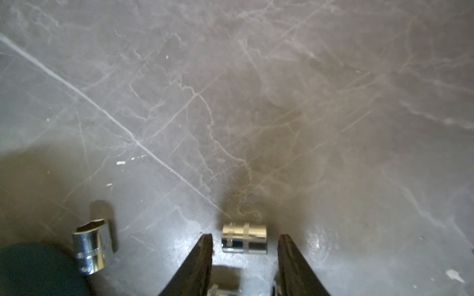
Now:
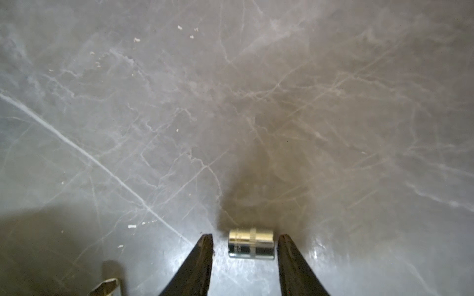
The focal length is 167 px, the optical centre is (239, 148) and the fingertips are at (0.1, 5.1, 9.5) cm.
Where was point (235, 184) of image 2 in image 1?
[226, 112]
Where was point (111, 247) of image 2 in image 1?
[99, 186]
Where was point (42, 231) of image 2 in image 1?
[27, 172]
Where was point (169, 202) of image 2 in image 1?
[159, 135]
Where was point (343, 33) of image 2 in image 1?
out of view
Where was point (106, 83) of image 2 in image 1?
[92, 9]
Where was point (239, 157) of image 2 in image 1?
[231, 83]
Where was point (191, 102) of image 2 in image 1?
[181, 26]
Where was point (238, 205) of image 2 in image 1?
[230, 134]
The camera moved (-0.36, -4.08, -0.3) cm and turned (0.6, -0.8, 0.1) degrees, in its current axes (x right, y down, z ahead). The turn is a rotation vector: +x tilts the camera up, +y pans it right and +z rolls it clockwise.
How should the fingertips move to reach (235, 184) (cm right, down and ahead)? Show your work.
In image 1: (226, 112)
Lens distortion: small
With the camera's turn undone = (226, 112) rotated by (-0.6, 0.8, -0.1) degrees = (228, 114)
Parallax in y = 114 - 184 = -70 px
Pixels from centre = 114 - 148 = -34 px
Depth = (focal length × move down - pixels from centre × move ahead) / parallax = (167 × (-4.08) - (-34) × (-0.3)) / (-70) = (-681.36 - 10.2) / (-70) = -691.56 / (-70) = 9.9 cm
Right of the camera = (x - centre x) × depth / focal length = (235 - 239) × 9.9 / 167 = -0.2 cm
Down from the camera = (y - centre y) × depth / focal length = (184 - 148) × 9.9 / 167 = 2.1 cm
From the fingertips = (right, down, depth) - fingertips = (-0.2, 2.1, 9.9) - (0.1, 5.1, 9.5) = (-0.3, -3.0, 0.4) cm
Would the fingertips close on that exact spot? no
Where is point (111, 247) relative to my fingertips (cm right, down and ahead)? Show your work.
In image 1: (99, 186)
Lens distortion: small
With the camera's turn undone = (99, 186) rotated by (-0.6, 0.8, -0.1) degrees = (103, 188)
Parallax in y = 188 - 247 = -59 px
Pixels from centre = 188 - 148 = 40 px
Depth = (focal length × move down - pixels from centre × move ahead) / parallax = (167 × (-4.08) - 40 × (-0.3)) / (-59) = (-681.36 - (-12)) / (-59) = -669.36 / (-59) = 11.3 cm
Right of the camera ≈ -8.7 cm
Down from the camera ≈ 6.3 cm
From the fingertips = (right, down, depth) - fingertips = (-8.7, 6.3, 11.3) - (0.1, 5.1, 9.5) = (-8.8, 1.2, 1.8) cm
Would the fingertips close on that exact spot? no
